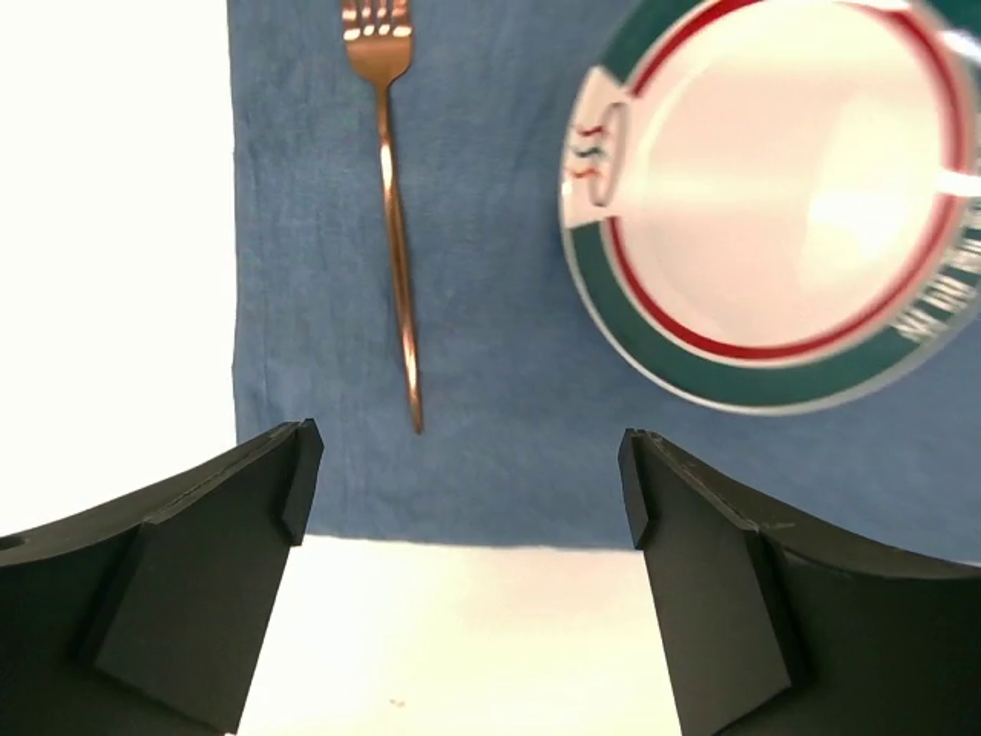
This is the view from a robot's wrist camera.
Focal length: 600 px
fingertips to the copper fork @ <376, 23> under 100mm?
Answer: no
